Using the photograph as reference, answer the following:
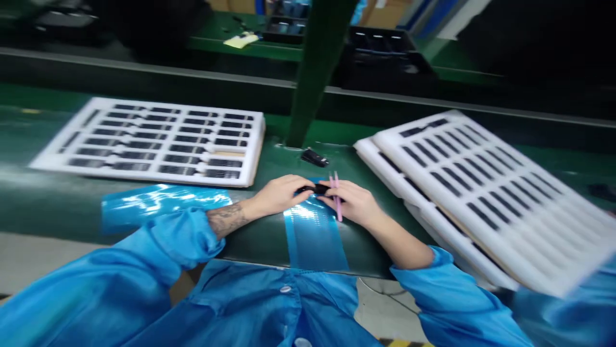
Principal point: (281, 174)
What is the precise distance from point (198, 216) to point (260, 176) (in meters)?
0.17

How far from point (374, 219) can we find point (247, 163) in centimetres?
28.2

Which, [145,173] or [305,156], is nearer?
[145,173]

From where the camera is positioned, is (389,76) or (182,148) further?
(389,76)

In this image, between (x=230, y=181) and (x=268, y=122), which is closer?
(x=230, y=181)

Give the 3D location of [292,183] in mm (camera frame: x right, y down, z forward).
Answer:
(21, 24, 294)

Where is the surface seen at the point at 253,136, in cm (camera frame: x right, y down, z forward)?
(-6.6, -11.6, 35.4)

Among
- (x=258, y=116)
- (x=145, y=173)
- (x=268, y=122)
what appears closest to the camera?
(x=145, y=173)

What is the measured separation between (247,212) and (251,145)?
190mm

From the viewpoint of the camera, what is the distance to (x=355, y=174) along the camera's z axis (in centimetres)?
41.0

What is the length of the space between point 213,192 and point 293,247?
232mm

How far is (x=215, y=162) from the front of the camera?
32.4 cm

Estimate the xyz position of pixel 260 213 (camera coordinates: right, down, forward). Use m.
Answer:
(-0.040, 0.097, 0.284)

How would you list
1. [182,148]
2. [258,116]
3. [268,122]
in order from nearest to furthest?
[182,148] → [258,116] → [268,122]

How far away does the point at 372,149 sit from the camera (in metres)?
0.36

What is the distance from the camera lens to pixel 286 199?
0.28 meters

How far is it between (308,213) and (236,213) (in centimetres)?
15.5

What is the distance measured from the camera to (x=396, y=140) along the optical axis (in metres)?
0.33

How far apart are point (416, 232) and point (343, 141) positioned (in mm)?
346

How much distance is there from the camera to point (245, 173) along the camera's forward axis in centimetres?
31.7

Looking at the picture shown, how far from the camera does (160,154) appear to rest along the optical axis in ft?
1.06

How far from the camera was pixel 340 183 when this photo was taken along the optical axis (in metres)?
0.31

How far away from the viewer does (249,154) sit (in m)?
0.33
